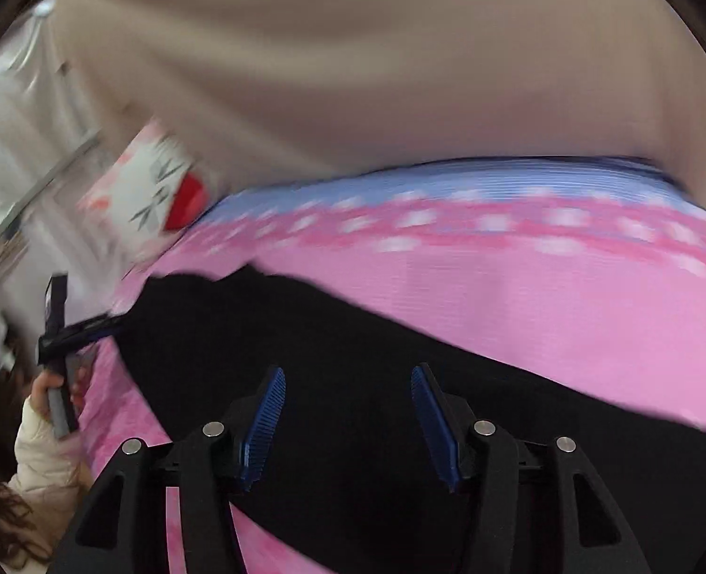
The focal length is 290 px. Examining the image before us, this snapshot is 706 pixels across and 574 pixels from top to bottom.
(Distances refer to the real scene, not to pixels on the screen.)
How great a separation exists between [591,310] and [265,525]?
0.331m

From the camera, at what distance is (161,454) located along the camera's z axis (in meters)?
0.063

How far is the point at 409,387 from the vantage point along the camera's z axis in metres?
0.213

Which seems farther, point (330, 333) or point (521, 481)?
point (330, 333)

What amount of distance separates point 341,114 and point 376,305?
260 millimetres

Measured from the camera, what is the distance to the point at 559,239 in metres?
0.267

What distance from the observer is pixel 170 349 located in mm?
342

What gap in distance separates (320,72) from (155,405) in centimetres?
46.4

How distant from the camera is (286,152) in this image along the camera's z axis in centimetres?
49.7

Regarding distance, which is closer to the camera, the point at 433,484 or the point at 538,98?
the point at 433,484

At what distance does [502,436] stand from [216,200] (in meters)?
0.834

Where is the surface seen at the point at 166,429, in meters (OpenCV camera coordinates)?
(-0.214, 0.161, 0.254)

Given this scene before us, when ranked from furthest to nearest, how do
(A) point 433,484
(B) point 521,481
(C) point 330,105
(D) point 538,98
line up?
(C) point 330,105 > (D) point 538,98 > (A) point 433,484 > (B) point 521,481

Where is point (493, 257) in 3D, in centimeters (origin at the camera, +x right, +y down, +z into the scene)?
(15.2, -3.3, 28.9)

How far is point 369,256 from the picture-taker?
361 millimetres

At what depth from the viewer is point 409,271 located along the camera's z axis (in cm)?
31.8

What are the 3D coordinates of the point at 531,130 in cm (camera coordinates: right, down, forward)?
(21.4, -18.9, 26.4)

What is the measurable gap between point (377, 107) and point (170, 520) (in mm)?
518

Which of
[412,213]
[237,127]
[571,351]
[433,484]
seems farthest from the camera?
[237,127]

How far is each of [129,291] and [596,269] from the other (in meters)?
0.921

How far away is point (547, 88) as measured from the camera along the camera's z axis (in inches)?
7.98

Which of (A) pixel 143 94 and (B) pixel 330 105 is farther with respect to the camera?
(A) pixel 143 94

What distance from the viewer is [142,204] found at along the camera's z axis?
585 mm
